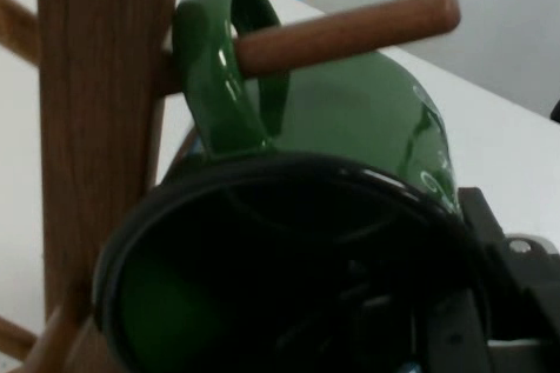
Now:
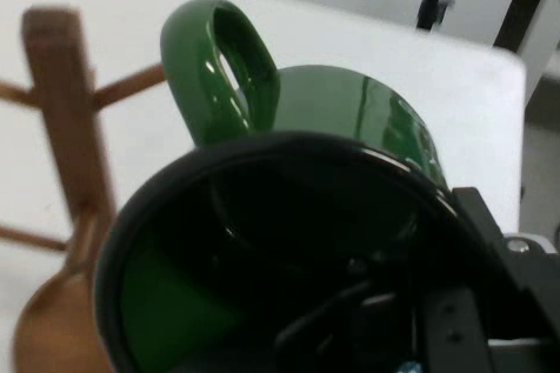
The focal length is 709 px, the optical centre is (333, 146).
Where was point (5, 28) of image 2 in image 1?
hidden
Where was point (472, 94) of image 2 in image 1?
out of view
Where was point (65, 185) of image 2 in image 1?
[54, 234]
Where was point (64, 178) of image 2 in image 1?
[55, 220]
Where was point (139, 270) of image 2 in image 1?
on the gripper
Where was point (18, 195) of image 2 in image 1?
[15, 228]
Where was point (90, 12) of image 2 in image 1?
hidden
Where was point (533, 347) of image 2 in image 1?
on the gripper
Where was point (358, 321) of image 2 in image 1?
moved
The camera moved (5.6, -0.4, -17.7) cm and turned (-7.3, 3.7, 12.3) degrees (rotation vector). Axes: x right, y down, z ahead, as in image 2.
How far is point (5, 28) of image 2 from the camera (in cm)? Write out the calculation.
Match in image 1: hidden, so can't triangulate
Estimated depth ≈ 70.8 cm
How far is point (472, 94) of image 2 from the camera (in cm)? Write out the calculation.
Match in image 1: out of view, so can't triangulate
Estimated depth ≈ 75.5 cm
